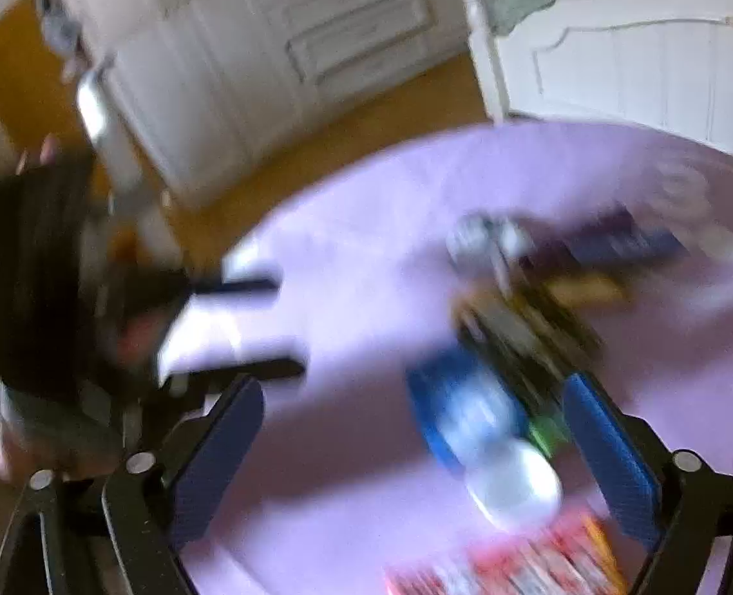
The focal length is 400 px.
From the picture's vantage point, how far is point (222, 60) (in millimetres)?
1645

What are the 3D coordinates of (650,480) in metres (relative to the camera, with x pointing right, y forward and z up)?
(0.055, 0.059, -0.038)

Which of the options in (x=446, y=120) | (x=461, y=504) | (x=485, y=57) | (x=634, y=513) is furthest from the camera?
(x=446, y=120)

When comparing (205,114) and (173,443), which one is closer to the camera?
(173,443)

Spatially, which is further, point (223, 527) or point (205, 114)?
point (205, 114)

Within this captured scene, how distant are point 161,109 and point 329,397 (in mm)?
1985

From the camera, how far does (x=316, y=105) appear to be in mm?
2025

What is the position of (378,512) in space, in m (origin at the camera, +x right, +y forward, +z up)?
(0.003, 0.169, -0.101)

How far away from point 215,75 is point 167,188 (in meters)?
0.64

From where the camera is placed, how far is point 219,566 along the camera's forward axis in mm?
177

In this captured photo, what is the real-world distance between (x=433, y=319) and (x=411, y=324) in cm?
1.4

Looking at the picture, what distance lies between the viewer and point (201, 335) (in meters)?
0.30

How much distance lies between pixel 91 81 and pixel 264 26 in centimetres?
142.7

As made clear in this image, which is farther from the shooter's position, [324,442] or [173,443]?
[324,442]

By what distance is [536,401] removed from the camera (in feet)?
0.52

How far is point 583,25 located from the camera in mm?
643

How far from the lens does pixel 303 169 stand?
1754 millimetres

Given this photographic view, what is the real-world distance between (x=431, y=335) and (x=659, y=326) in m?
0.13

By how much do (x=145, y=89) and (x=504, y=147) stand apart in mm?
1923

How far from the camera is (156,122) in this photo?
1.66 metres

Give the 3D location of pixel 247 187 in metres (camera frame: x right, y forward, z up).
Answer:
(-0.603, 1.887, 0.542)

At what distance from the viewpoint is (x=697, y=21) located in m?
0.42

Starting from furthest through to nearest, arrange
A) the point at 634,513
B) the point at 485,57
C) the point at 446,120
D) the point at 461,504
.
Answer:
1. the point at 446,120
2. the point at 485,57
3. the point at 461,504
4. the point at 634,513
